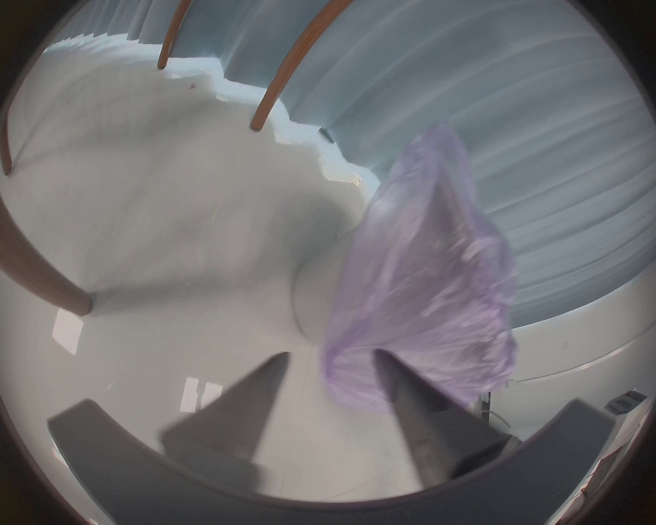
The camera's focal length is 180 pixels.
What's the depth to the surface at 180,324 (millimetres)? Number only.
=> 161
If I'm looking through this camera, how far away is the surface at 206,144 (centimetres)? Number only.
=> 23.8
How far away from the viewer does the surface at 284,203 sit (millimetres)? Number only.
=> 318
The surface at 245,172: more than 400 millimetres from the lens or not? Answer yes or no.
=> no
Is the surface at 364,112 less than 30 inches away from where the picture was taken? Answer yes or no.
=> yes
